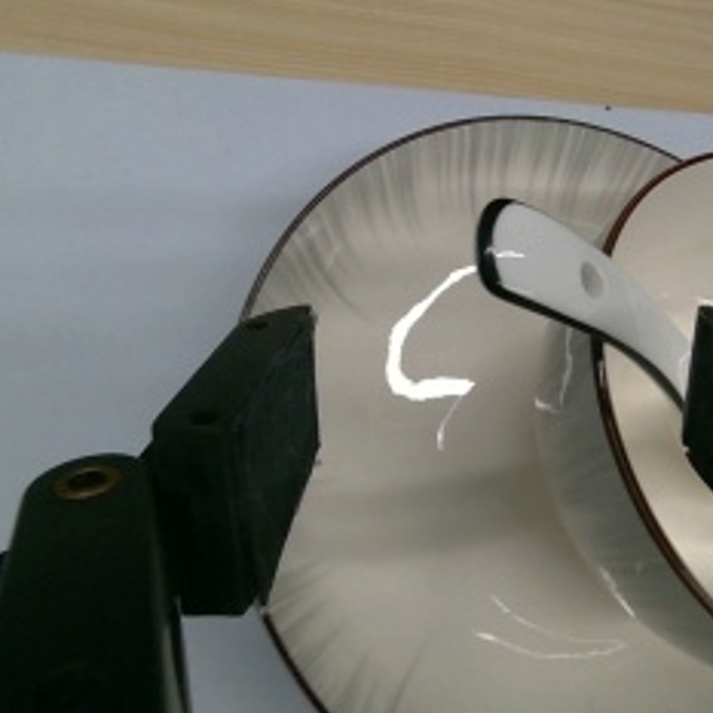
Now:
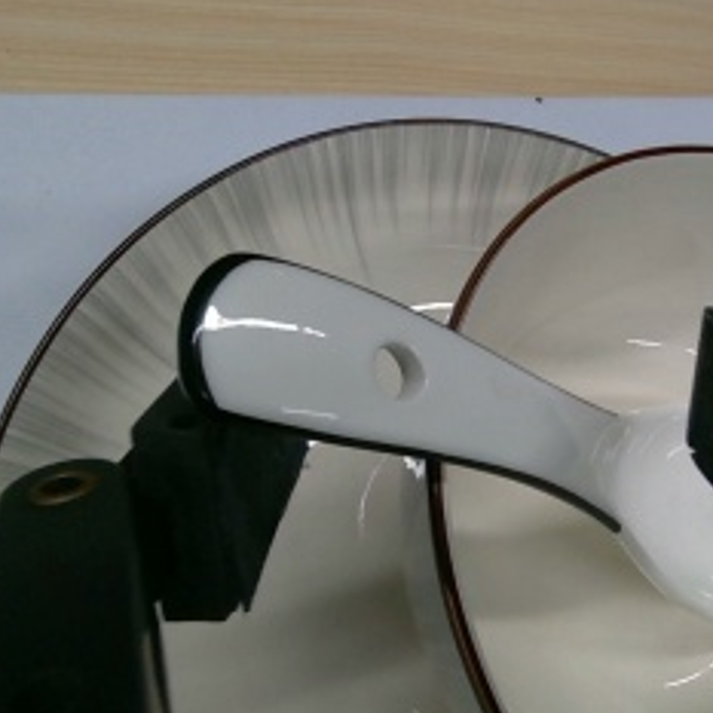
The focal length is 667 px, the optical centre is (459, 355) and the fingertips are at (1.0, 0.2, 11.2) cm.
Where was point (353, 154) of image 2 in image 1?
[481, 141]
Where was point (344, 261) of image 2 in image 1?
[463, 228]
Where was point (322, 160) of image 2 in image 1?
[458, 145]
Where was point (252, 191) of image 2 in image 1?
[407, 165]
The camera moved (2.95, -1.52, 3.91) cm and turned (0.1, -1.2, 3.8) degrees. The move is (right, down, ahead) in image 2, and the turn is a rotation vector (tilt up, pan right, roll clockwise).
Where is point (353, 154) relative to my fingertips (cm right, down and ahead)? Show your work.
In image 1: (481, 141)
Lens distortion: small
Corrected for the turn = (481, 141) rotated by (-0.1, 1.2, -3.8) degrees = (481, 141)
Disparity in x = 481 - 353 = 128 px
Pixels from centre = 481 - 459 = 22 px
Depth = (focal length * move right - pixels from centre * move ahead) / disparity = (667 * 2.95 - 22 * 3.91) / 128 = (1967.65 - 86.02) / 128 = 1881.63 / 128 = 14.7 cm
Right of the camera = (x - centre x) * depth / focal length = (353 - 459) * 14.7 / 667 = -2.3 cm
Down from the camera = (y - centre y) * depth / focal length = (154 - 355) * 14.7 / 667 = -4.4 cm
Offset = (right, down, depth) - fingertips = (-2.3, -4.4, 14.7) - (1.0, 0.2, 11.2) = (-3.3, -4.6, 3.5) cm
Between the fingers? no
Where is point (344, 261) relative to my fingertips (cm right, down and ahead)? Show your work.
In image 1: (463, 228)
Lens distortion: small
Corrected for the turn = (463, 228) rotated by (-0.1, 1.2, -3.8) degrees = (469, 229)
Disparity in x = 469 - 344 = 125 px
Pixels from centre = 469 - 459 = 10 px
Depth = (focal length * move right - pixels from centre * move ahead) / disparity = (667 * 2.95 - 10 * 3.91) / 125 = (1967.65 - 39.1) / 125 = 1928.55 / 125 = 15.4 cm
Right of the camera = (x - centre x) * depth / focal length = (344 - 459) * 15.4 / 667 = -2.7 cm
Down from the camera = (y - centre y) * depth / focal length = (261 - 355) * 15.4 / 667 = -2.2 cm
Offset = (right, down, depth) - fingertips = (-2.7, -2.2, 15.4) - (1.0, 0.2, 11.2) = (-3.7, -2.4, 4.2) cm
Between the fingers? no
